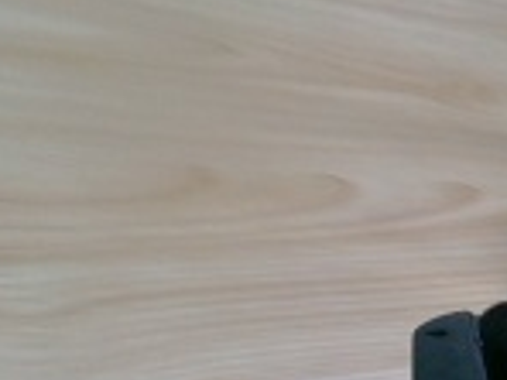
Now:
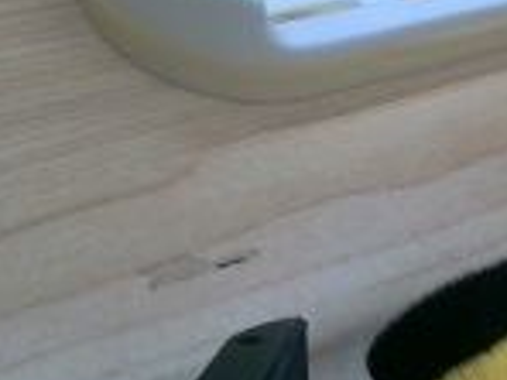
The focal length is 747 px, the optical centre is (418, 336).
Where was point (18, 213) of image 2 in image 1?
out of view
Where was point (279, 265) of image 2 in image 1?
out of view
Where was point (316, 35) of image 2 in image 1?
out of view
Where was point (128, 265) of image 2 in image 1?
out of view
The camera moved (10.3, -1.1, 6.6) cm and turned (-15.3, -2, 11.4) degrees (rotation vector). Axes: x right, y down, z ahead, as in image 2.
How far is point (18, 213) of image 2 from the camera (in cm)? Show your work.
In image 1: out of view, so can't triangulate
Estimated depth ~ 12.3 cm
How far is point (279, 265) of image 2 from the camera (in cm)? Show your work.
In image 1: out of view, so can't triangulate
Estimated depth ~ 13.3 cm
